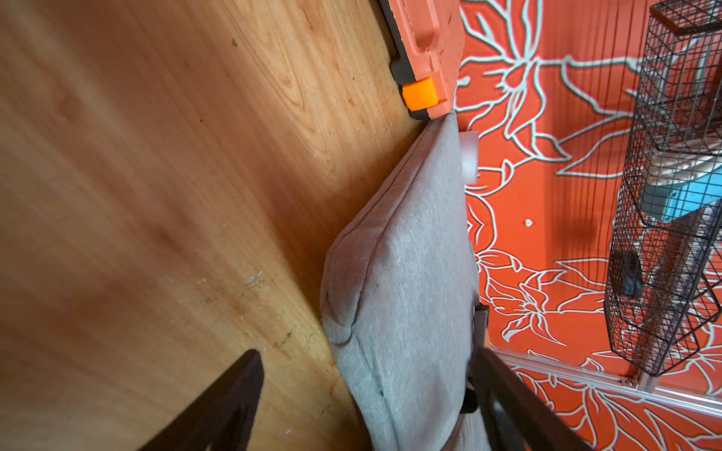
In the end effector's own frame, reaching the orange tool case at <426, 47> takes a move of 3 inches to the right, 5 inches up and 11 inches forward.
